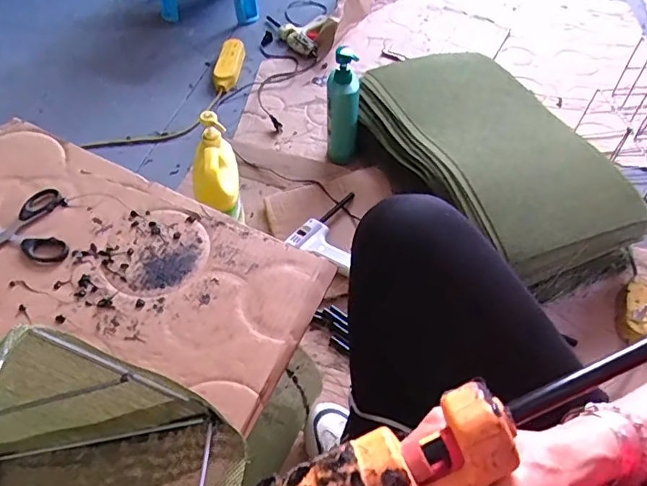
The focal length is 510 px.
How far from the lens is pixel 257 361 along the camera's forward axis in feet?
1.610

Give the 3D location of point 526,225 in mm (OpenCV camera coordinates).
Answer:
(346, -30, 859)

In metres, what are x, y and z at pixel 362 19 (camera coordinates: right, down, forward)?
(0.113, -0.653, 1.482)

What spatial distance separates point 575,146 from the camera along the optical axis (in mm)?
966

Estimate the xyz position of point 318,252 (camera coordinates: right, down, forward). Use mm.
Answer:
(-9, 17, 938)

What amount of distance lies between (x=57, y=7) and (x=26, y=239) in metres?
1.254

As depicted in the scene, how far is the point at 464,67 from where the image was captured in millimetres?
1141

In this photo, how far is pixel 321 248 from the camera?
939mm

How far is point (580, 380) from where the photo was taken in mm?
263

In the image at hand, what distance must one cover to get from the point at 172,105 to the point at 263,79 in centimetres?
24.1

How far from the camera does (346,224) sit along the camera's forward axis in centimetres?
101.6

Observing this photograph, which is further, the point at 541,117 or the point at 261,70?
the point at 261,70

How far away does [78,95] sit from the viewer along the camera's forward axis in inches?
48.69

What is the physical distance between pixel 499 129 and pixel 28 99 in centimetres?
109.8

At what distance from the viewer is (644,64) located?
104.1 centimetres

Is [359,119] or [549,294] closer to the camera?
[549,294]

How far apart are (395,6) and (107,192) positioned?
122.2 cm

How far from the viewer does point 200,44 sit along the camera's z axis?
142.6 centimetres

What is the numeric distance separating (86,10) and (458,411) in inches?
65.54

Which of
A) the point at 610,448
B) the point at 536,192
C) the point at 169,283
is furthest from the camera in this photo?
the point at 536,192

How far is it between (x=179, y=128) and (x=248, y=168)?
233mm

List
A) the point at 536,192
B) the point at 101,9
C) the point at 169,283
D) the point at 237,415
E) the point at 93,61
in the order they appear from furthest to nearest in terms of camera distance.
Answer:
the point at 101,9, the point at 93,61, the point at 536,192, the point at 169,283, the point at 237,415

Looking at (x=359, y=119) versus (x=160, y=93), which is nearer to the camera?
(x=359, y=119)
